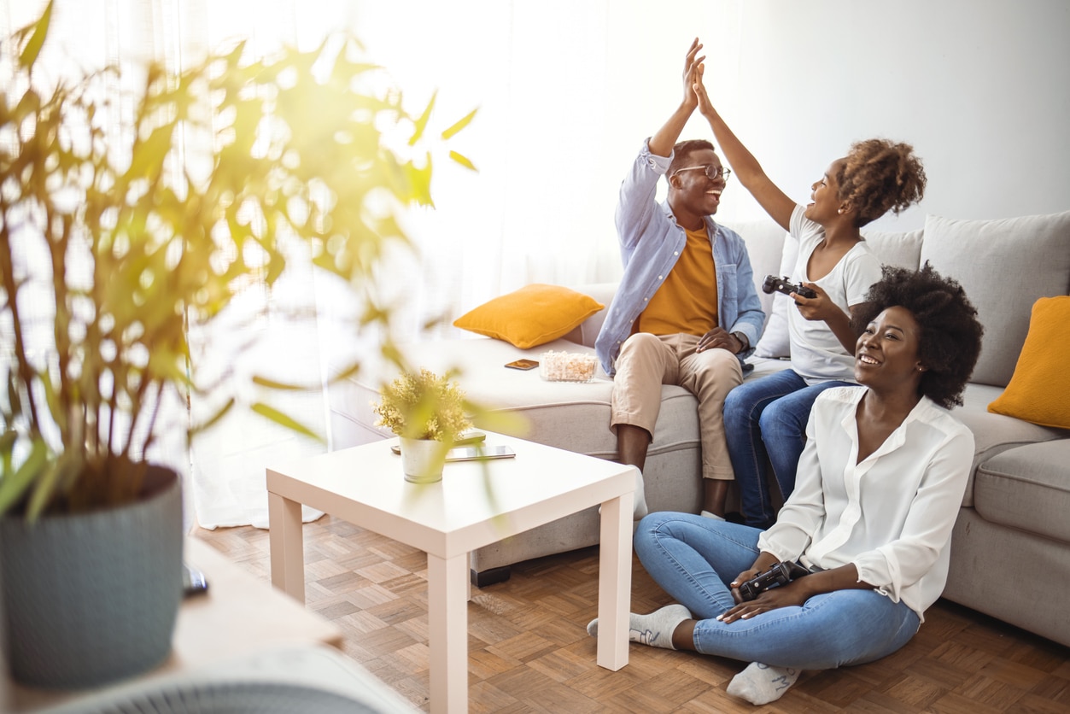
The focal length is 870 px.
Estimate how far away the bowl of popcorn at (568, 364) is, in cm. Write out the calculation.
Edges: (538, 366), (596, 368)
Real size ≈ 16.5 cm
Apparent size = sqrt((596 - 538)^2 + (368 - 366)^2) = 58 px
Depth = focal length * real size / apparent size = 870 * 16.5 / 58 = 247.5 cm
